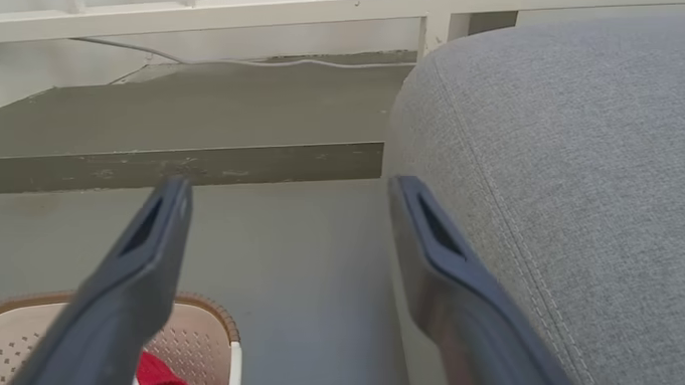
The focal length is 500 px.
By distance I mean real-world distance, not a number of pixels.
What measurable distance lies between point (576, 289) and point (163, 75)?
3.000 feet

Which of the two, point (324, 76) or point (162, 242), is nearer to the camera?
point (162, 242)

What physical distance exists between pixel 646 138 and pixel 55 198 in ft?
2.666

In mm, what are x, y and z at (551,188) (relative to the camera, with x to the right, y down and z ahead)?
(122, -3, 310)

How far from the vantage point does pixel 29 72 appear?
892 mm

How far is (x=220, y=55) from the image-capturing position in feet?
3.355

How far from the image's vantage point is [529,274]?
0.281m

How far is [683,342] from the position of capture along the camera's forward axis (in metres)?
0.232

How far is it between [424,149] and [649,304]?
203mm

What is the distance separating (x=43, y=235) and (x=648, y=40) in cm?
79.1

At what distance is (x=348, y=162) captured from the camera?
0.808m

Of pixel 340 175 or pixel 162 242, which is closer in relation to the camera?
pixel 162 242

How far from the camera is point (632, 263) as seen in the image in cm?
26.2

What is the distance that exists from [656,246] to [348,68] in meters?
0.783

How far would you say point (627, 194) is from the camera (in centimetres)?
29.3

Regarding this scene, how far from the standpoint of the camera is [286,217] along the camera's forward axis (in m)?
0.754

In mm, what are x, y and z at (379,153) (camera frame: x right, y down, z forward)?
(59, -64, 803)

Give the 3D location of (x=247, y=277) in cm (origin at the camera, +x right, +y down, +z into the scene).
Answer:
(-12.8, 11.6, 66.8)

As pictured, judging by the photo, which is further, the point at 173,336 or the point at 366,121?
the point at 366,121

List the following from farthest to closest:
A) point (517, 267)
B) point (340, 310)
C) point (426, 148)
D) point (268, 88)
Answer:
point (268, 88) > point (340, 310) > point (426, 148) > point (517, 267)

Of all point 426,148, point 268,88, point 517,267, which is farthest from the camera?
point 268,88

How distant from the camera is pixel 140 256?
0.080 meters

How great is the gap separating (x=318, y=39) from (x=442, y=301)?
100.2 cm
